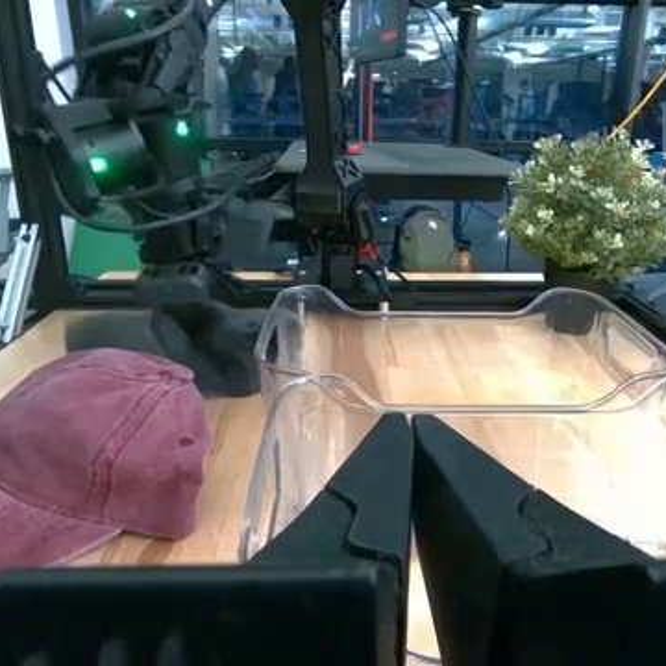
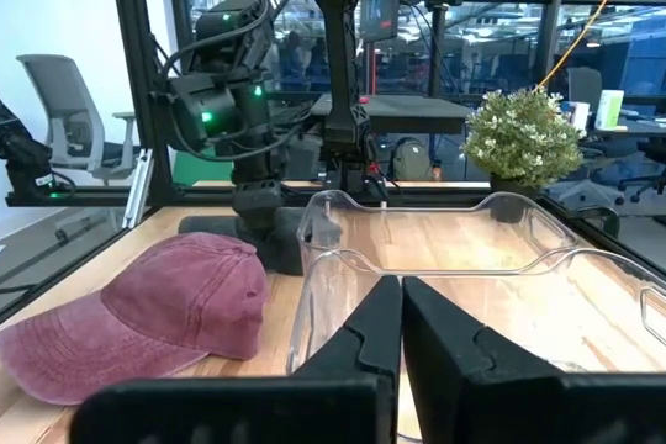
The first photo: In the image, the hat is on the left.
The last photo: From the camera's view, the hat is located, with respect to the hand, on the left.
